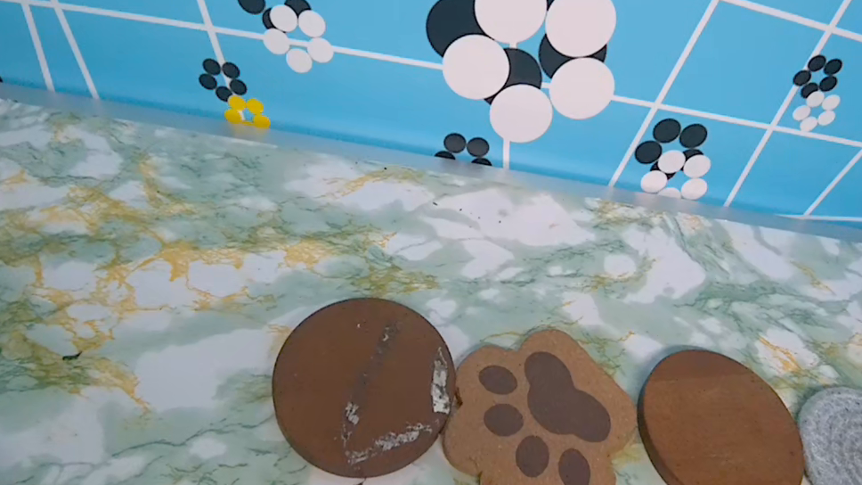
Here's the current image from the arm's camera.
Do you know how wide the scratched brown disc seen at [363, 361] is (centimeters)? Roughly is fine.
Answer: Roughly 11 centimeters.
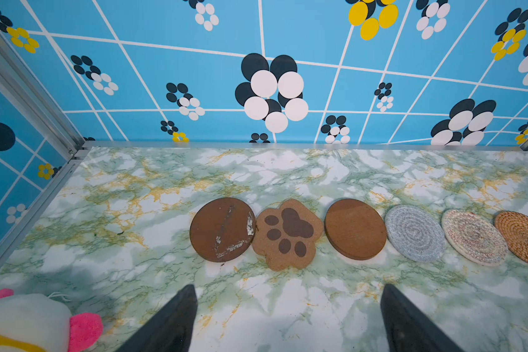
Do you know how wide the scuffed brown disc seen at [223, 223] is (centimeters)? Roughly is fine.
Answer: Roughly 11 centimeters.
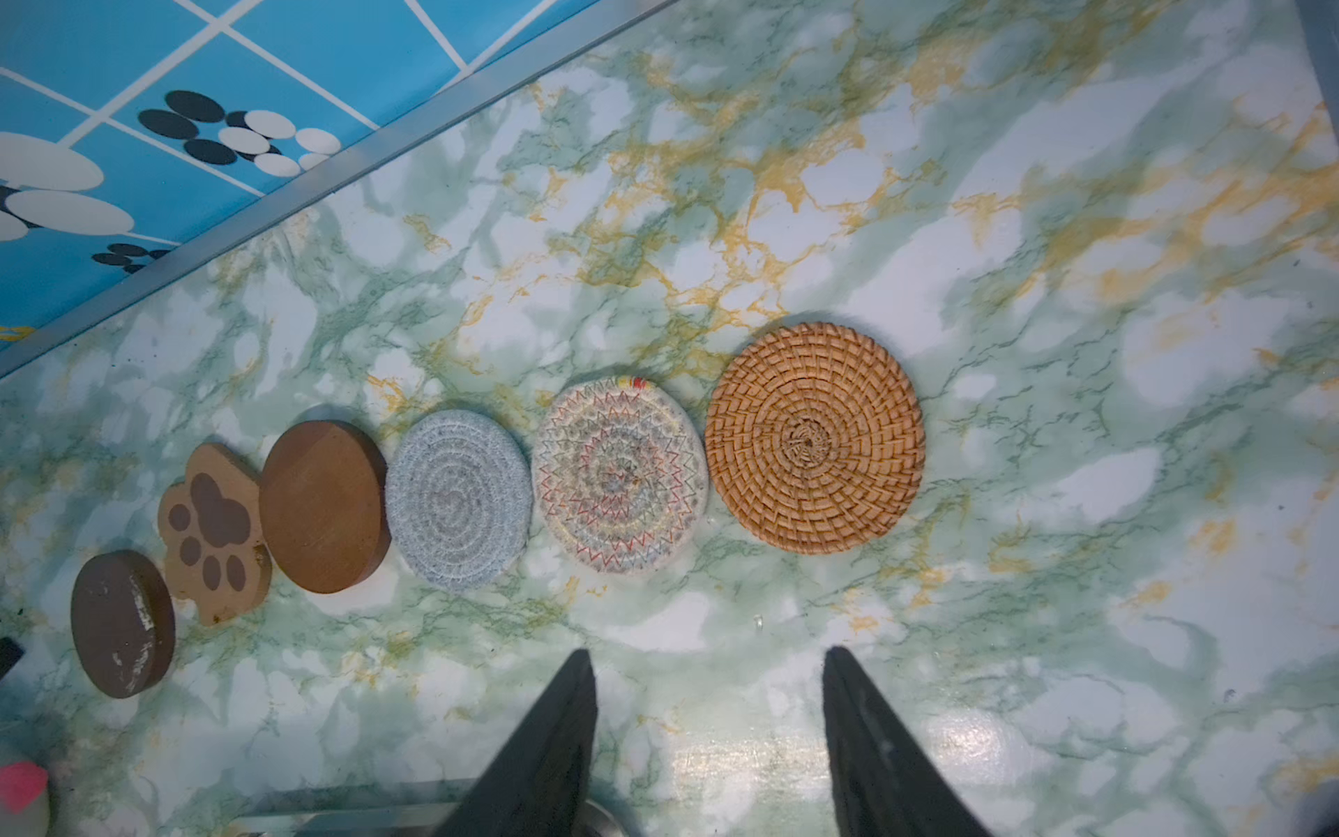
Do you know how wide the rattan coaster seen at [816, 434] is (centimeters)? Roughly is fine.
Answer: Roughly 10 centimeters.
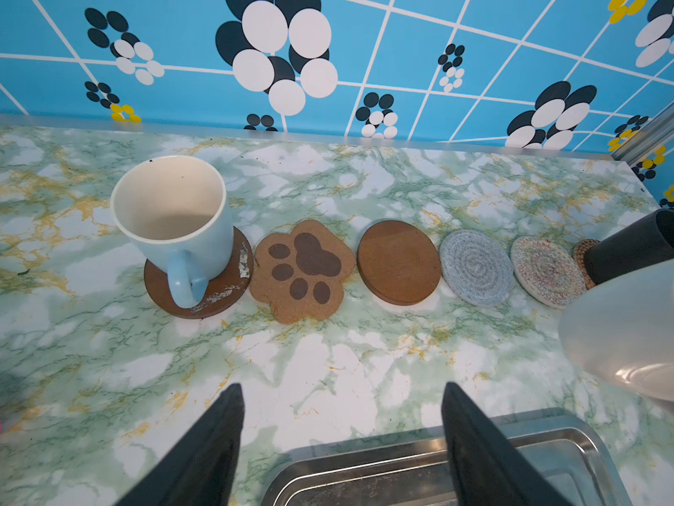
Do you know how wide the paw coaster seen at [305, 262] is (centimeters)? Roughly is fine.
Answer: Roughly 12 centimeters.
